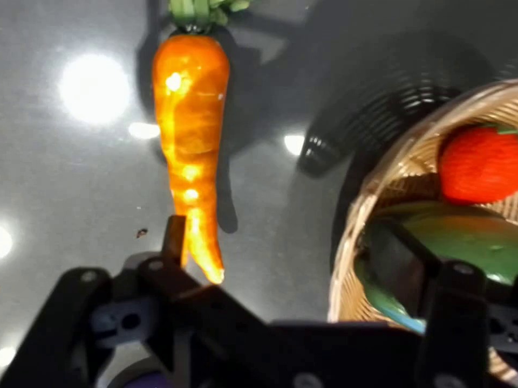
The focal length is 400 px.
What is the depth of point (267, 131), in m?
0.256
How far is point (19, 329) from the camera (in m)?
0.316
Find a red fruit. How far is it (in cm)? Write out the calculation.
Pixel: (485, 165)
Edges: (486, 125), (486, 203)
Apparent size = 203 − 125 = 78 px
Actual size ≈ 4.4 cm
Depth = focal length × actual size ÷ apparent size = 400 × 4.4 ÷ 78 = 22.6 cm
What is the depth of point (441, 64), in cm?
24.3
